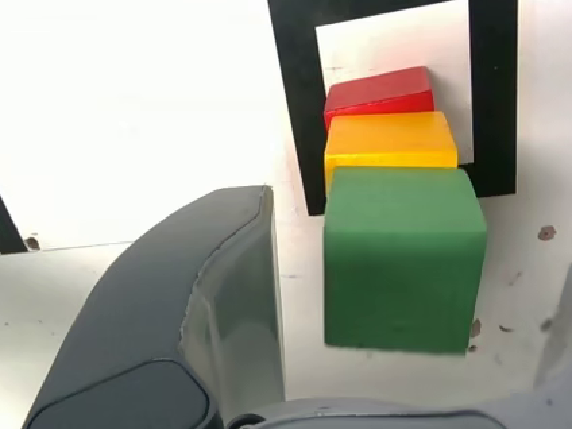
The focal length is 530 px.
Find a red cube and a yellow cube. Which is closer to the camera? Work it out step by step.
Red cube: at (402, 91), depth ≈ 19.8 cm
Yellow cube: at (414, 139), depth ≈ 16.9 cm
Depths: 16.9 < 19.8
Closer to the camera: yellow cube
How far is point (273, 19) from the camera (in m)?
0.22
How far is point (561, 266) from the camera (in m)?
0.26
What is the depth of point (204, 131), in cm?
25.3
